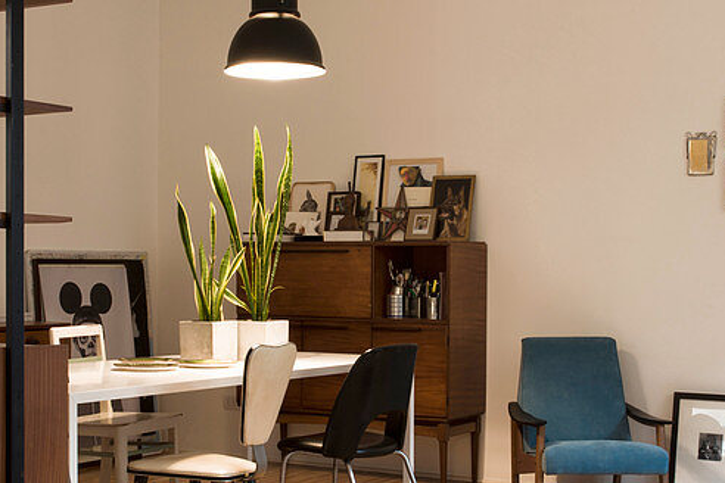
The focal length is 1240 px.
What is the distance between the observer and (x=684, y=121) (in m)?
6.56

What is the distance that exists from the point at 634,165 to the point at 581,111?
1.42ft

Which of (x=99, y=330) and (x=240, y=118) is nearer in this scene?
(x=99, y=330)

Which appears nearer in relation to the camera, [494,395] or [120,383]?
[120,383]

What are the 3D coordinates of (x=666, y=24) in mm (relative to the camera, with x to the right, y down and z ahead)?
(1605, -1144, 6626)

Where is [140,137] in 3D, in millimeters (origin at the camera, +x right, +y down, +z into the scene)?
(-1445, -675, 8092)

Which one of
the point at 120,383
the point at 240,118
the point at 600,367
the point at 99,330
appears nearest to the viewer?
the point at 120,383

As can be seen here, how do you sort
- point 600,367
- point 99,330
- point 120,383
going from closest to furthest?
point 120,383 < point 99,330 < point 600,367

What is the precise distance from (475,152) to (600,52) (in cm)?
90

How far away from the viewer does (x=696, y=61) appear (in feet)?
21.5

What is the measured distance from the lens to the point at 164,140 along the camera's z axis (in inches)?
323

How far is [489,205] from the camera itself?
709 centimetres

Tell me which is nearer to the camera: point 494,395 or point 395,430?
point 395,430

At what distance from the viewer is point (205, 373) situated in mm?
4705

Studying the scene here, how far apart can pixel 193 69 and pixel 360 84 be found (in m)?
1.23

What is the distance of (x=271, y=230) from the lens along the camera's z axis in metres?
5.59

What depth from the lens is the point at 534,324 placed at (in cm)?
693

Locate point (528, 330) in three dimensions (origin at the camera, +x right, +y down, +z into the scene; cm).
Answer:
(93, 50, 694)

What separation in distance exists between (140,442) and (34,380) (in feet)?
9.33

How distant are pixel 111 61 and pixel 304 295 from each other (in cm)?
205

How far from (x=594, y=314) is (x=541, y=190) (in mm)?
751

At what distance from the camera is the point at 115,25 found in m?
7.87

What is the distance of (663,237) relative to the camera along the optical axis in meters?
6.59
